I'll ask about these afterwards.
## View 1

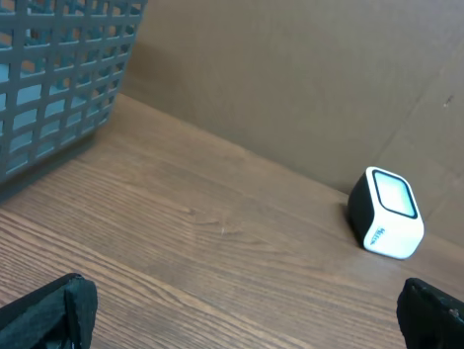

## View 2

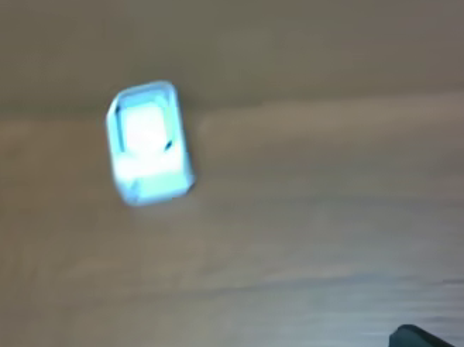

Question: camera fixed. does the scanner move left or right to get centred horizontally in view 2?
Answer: right

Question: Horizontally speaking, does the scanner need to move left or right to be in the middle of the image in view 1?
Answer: left

